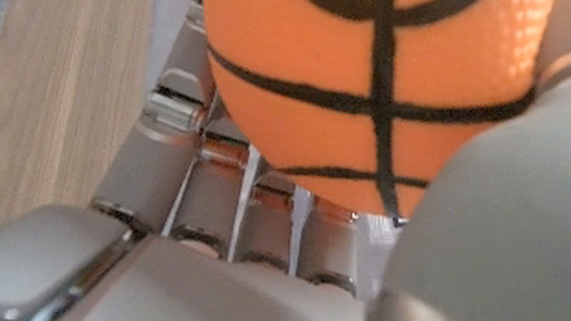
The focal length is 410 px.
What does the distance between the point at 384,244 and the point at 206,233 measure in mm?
369

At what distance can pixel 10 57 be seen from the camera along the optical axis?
0.25m

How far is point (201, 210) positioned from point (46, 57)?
0.788 feet

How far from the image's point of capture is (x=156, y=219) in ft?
0.32

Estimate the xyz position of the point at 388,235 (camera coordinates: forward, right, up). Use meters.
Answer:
(0.451, 0.116, -0.078)

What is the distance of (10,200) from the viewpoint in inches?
9.49

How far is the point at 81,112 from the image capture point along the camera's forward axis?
34.0 centimetres

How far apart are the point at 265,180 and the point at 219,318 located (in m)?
0.06

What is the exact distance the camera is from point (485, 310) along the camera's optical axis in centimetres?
4.5

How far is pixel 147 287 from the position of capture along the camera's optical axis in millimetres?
66

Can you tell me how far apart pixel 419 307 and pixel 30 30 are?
29.7 centimetres

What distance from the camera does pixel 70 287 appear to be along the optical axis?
0.06 meters

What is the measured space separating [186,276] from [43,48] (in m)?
0.27

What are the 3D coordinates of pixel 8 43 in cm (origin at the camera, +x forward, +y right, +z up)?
(24.5, -16.0, 6.3)

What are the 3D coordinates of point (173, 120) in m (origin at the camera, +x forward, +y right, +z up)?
(0.113, -0.030, 0.010)

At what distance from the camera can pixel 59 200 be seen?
29.7 cm

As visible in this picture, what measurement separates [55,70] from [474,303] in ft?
1.06

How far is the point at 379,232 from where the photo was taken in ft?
1.48
